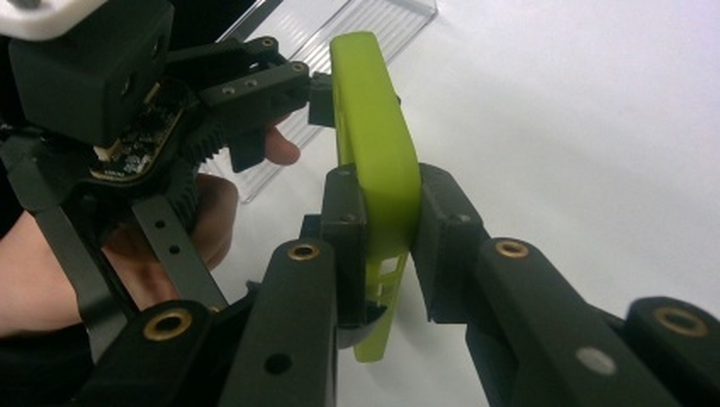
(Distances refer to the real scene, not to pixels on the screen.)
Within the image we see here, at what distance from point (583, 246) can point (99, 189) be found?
229mm

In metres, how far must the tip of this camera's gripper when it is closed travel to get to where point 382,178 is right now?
0.032

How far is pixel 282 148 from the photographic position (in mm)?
187

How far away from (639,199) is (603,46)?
4.63 inches

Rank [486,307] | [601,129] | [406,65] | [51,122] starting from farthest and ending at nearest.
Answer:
[406,65] → [601,129] → [51,122] → [486,307]

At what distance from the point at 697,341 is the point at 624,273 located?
0.171 m

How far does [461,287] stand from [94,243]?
0.349 ft

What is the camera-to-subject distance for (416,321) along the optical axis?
0.226m

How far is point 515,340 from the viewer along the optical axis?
0.056 metres

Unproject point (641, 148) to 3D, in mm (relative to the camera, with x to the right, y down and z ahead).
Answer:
(166, -32, 216)

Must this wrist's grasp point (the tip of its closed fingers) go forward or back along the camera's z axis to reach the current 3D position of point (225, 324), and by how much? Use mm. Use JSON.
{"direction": "back", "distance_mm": 49}

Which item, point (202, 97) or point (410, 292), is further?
point (410, 292)

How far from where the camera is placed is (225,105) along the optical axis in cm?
14.6

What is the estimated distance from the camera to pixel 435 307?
0.083 metres

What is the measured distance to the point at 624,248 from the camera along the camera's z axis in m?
0.198

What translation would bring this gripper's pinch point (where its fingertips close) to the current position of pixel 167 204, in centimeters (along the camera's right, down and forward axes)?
(-7.0, -0.6, 0.4)

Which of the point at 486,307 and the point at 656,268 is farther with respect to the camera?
the point at 656,268

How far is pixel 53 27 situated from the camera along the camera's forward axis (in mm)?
92

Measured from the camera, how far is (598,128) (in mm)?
231

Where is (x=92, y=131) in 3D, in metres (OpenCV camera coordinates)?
(-0.081, -0.022, 0.111)

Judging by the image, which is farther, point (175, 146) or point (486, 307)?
point (175, 146)

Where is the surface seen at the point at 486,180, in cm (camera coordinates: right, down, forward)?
(8.5, -1.5, 24.7)

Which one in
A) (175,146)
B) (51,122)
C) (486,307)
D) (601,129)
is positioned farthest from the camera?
(601,129)

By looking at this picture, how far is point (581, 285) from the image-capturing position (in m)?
0.199

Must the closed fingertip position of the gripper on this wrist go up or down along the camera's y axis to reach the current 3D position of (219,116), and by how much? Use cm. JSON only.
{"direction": "up", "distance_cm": 4.1}

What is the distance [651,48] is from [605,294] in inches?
6.62

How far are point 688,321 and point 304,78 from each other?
0.502 feet
